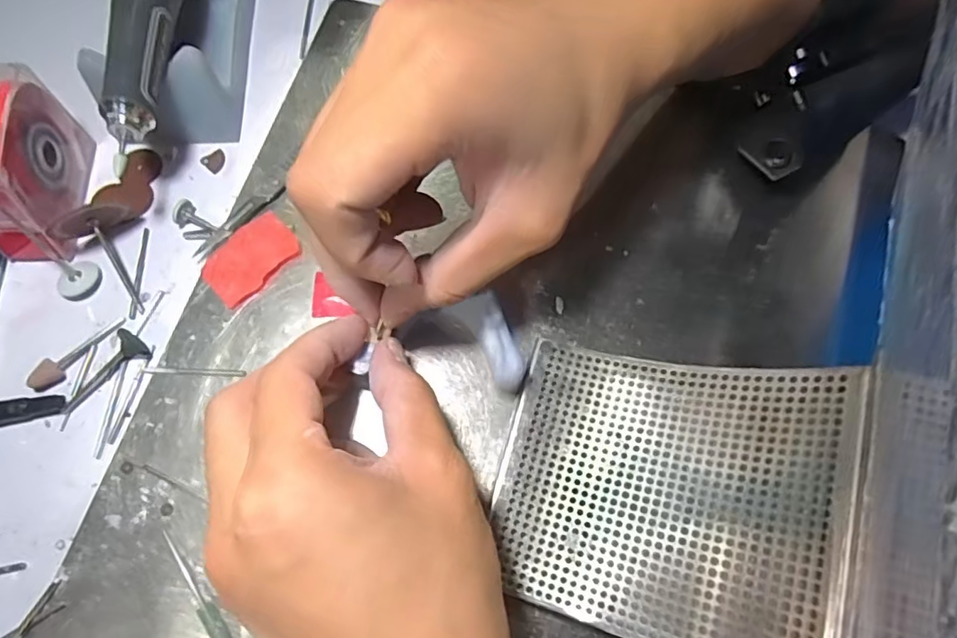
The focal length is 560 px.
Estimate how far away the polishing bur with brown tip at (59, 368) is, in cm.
23.6
